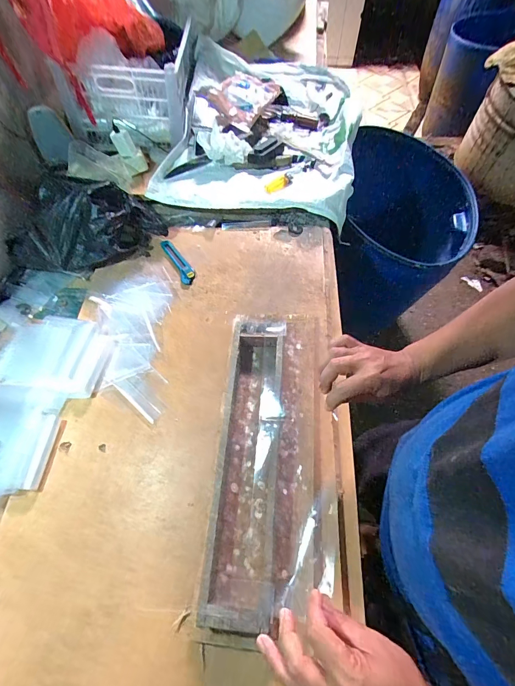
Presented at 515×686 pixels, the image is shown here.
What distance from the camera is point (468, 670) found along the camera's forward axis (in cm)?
31.1

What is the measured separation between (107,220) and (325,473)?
0.637 meters

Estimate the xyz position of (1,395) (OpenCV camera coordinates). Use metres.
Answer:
(-0.447, 0.092, 0.597)

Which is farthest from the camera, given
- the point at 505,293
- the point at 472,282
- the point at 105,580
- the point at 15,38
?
the point at 472,282

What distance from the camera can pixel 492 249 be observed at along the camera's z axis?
1.727 meters

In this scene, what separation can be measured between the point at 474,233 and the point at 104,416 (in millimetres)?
1179

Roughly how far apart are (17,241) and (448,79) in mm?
2621

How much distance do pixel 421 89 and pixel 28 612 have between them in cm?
289.0

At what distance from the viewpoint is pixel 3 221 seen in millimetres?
699

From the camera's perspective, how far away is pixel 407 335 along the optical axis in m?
1.554

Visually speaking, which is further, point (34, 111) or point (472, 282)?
point (472, 282)

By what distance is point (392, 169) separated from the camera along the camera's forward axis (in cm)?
115.3

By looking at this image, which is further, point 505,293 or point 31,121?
point 31,121

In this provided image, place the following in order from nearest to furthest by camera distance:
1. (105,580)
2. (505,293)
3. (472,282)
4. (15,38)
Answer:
(505,293) < (105,580) < (15,38) < (472,282)

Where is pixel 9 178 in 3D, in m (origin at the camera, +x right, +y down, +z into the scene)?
(-0.505, -0.334, 0.694)

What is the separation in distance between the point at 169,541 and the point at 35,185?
798mm

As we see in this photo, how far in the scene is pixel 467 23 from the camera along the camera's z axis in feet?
6.341

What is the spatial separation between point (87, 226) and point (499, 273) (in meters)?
1.863

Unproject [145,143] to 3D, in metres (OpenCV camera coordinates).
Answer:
(-0.277, -0.495, 0.847)

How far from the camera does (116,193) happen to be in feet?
2.370

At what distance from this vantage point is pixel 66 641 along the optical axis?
441 mm

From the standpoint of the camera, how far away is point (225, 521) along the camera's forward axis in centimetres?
48.6

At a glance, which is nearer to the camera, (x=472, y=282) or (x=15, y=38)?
(x=15, y=38)
